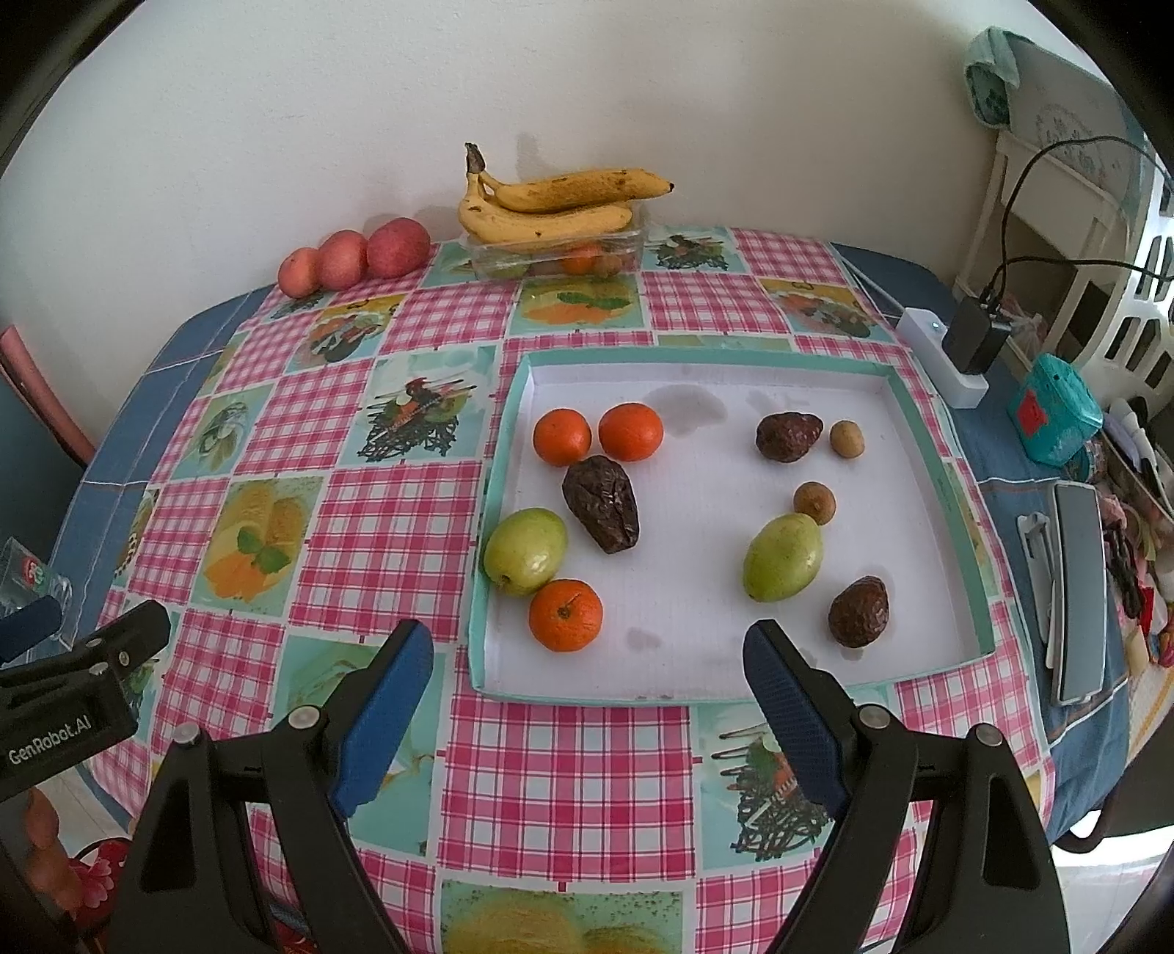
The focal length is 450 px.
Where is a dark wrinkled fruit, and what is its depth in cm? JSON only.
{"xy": [602, 503], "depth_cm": 23.8}
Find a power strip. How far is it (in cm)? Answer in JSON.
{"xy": [938, 361], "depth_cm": 30.5}
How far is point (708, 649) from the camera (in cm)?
21.7
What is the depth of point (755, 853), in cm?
15.5
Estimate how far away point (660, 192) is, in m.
0.364
